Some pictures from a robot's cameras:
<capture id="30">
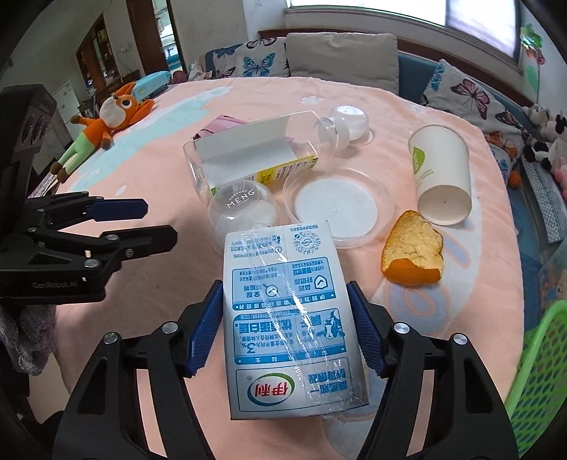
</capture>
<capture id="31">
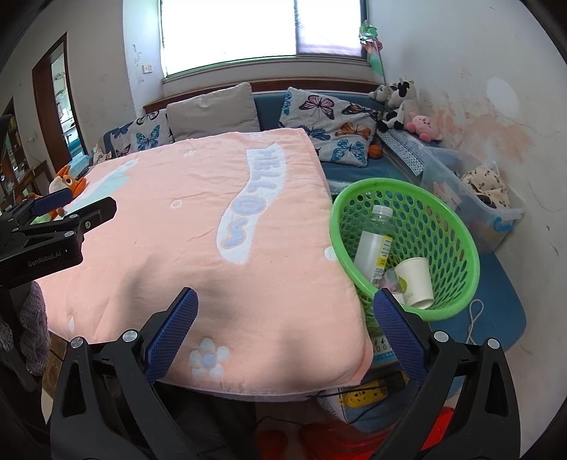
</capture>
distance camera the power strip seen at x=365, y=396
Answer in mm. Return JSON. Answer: {"value_mm": 334}
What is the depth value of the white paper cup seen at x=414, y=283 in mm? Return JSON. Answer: {"value_mm": 323}
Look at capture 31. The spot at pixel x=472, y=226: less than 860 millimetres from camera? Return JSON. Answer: {"value": true}
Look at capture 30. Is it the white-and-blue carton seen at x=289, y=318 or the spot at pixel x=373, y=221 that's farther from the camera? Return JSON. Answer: {"value": "spot at pixel x=373, y=221"}
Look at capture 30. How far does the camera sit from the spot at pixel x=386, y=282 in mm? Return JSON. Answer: {"value_mm": 144}
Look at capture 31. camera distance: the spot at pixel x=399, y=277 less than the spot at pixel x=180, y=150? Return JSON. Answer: {"value": true}
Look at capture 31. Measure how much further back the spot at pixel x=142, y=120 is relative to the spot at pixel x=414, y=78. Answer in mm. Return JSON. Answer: {"value_mm": 176}
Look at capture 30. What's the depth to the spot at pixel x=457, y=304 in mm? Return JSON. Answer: {"value_mm": 123}
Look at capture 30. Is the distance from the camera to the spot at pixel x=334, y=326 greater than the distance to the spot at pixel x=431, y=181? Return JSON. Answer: {"value": false}
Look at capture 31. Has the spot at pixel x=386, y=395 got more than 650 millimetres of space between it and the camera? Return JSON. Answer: {"value": false}
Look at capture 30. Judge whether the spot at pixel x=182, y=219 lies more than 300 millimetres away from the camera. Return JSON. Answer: {"value": false}
